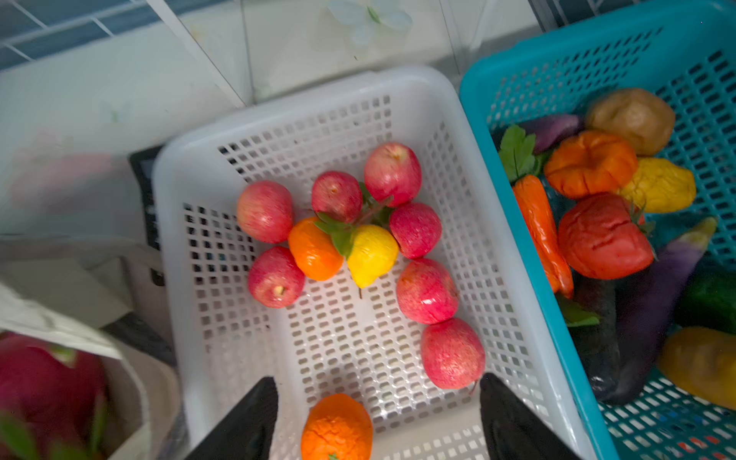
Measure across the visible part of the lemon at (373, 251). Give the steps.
Actual size ≈ 6.3 cm
Opposite edges: (363, 287), (381, 227)
Apparent size = √((381 - 363)² + (287 - 227)²) = 63 px
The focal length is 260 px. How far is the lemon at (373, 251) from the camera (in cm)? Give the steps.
Depth = focal length × actual size / apparent size = 260 × 6.3 / 63 = 26.0 cm
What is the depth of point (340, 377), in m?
0.28
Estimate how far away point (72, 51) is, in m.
0.36
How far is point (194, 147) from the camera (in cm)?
22.3
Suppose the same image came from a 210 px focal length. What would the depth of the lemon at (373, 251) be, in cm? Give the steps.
Depth = focal length × actual size / apparent size = 210 × 6.3 / 63 = 21.0 cm
